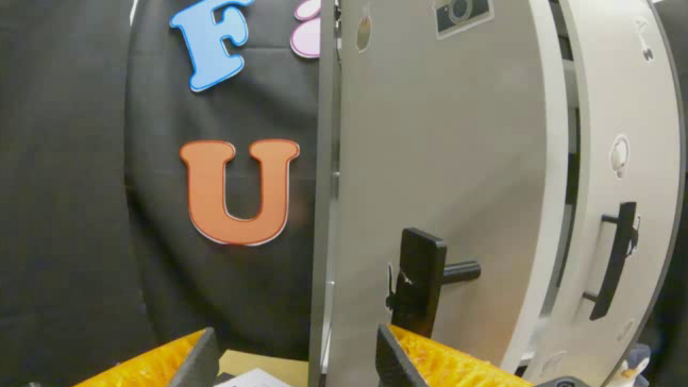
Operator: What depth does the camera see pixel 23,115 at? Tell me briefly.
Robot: 0.462 metres.
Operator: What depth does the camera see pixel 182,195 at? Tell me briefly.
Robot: 0.821 metres.
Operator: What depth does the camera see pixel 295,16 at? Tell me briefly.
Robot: 0.812 metres.
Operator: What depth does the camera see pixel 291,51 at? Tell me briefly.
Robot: 0.818 metres.
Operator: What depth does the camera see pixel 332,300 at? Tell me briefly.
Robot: 0.399 metres.
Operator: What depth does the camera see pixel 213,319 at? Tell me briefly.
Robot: 0.874 metres.
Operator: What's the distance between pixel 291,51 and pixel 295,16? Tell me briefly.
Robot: About 0.128 metres, straight-line.
